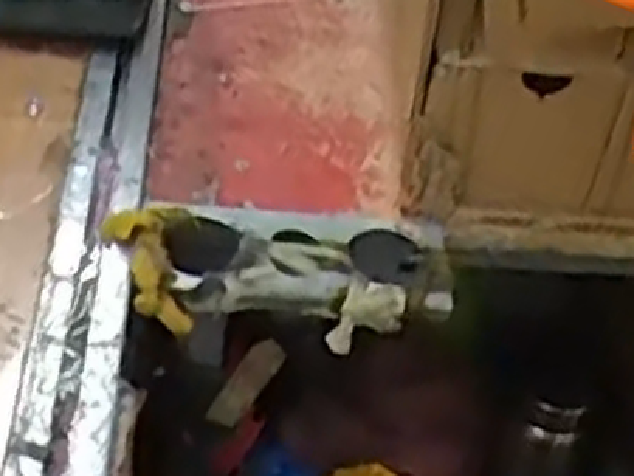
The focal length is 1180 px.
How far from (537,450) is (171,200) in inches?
15.21

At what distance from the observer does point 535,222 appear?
0.588 metres

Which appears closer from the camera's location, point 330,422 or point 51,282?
point 51,282

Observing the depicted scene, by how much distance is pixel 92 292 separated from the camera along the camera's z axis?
515 millimetres

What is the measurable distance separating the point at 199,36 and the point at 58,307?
0.233 m

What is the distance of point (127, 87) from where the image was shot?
2.077ft

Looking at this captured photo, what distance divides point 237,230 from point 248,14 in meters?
0.205

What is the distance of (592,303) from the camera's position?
0.821 meters

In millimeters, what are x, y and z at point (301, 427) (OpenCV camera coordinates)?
(-11, 132, 839)

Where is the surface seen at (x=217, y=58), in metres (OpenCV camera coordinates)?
(-0.057, -0.103, 0.669)

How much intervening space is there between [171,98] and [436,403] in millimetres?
323

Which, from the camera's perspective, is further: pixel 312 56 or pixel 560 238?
pixel 312 56

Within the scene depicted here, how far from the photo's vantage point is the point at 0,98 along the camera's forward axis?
61.9 centimetres

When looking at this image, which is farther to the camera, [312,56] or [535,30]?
[312,56]

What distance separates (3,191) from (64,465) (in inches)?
6.56

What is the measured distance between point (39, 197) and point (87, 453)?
0.504ft

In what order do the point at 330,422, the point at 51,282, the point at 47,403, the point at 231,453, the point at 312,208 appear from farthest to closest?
the point at 330,422, the point at 231,453, the point at 312,208, the point at 51,282, the point at 47,403

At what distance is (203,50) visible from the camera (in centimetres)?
67.1

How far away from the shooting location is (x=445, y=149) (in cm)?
55.8

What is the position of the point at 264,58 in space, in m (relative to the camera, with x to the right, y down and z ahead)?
(-0.031, -0.104, 0.679)

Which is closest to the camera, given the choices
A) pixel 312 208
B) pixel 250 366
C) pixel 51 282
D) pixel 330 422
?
pixel 51 282

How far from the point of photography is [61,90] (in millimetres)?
622

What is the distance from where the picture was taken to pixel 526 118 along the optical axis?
0.569 meters
